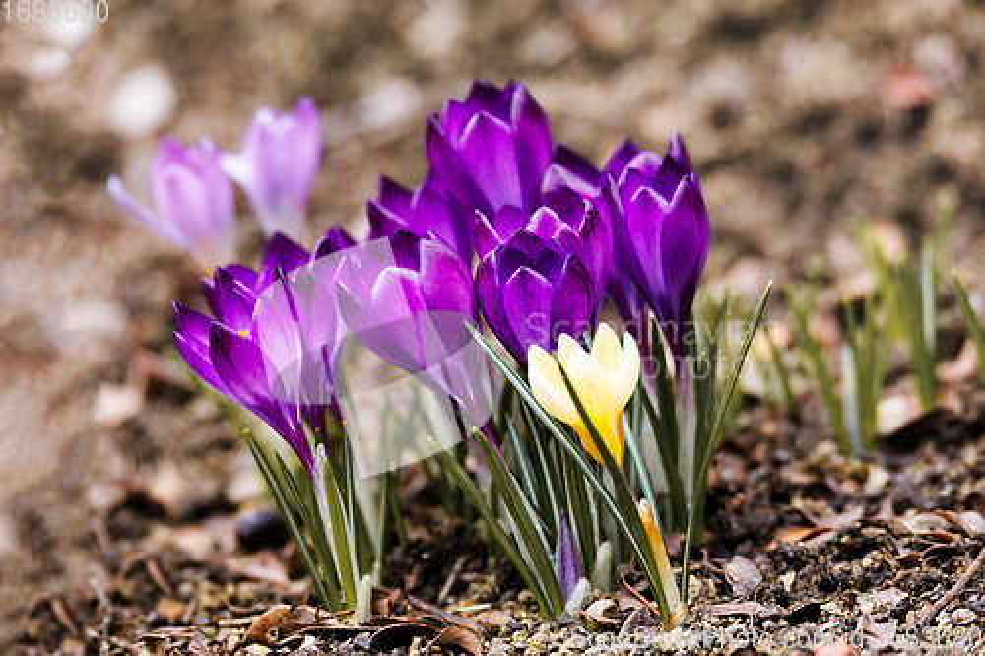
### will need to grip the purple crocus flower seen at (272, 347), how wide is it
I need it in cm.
3.6 cm

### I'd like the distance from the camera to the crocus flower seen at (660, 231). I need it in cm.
32.9 cm

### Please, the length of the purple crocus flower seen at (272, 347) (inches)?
2.0 in

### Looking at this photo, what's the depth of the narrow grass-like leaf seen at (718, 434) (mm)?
333 mm

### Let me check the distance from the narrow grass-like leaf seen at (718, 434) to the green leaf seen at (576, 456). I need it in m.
0.039 m

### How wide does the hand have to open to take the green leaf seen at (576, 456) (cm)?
0.3 cm

